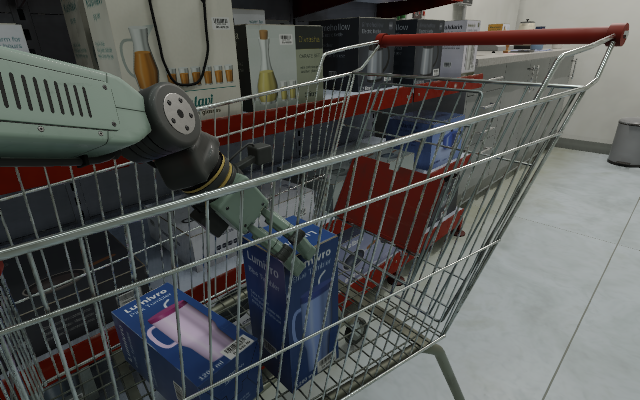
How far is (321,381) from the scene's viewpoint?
118.2 centimetres

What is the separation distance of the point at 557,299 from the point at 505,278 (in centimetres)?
21.0

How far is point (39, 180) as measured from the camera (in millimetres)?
605

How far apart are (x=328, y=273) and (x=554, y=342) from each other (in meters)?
1.18

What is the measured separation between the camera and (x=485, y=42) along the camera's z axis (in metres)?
0.81

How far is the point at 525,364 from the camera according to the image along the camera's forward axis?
122.7 centimetres

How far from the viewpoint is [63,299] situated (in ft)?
2.31

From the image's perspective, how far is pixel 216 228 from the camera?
0.45 meters

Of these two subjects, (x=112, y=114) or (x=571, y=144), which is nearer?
(x=112, y=114)

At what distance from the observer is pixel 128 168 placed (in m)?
1.30

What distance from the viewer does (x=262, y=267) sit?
0.54 m

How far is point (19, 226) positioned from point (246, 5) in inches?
43.60

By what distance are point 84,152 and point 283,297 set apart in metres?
0.31

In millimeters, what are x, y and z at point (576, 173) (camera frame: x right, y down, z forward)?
(2041, -211, 2937)

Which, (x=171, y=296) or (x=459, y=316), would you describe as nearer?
(x=171, y=296)

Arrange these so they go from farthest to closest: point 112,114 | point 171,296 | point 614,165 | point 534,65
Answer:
point 614,165, point 534,65, point 171,296, point 112,114

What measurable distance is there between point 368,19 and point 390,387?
115.8 centimetres

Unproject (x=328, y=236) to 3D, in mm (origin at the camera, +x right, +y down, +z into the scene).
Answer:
(13, 54, 551)

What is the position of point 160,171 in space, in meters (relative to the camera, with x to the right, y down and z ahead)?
(-0.173, -0.031, 0.401)

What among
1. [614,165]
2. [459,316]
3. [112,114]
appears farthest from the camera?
[614,165]

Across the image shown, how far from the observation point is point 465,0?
8.744ft

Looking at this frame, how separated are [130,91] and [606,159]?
3.99 meters

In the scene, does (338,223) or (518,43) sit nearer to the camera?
(518,43)
